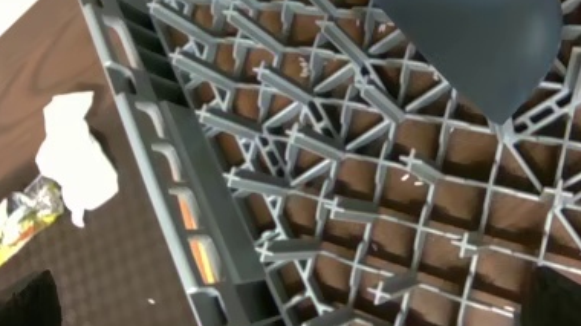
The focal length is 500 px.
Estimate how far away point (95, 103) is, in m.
0.514
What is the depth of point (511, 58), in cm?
17.8
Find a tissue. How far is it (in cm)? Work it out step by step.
Location: (74, 163)
Edge pixels: (55, 97), (88, 209)
Size in the image = √((88 − 55)² + (209 − 97)²) = 117 px
True size ≈ 11.8 cm
Distance from the camera = focal length × true size ÷ size in the image = 500 × 11.8 ÷ 117 = 50.4 cm
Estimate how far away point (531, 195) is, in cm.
31.5
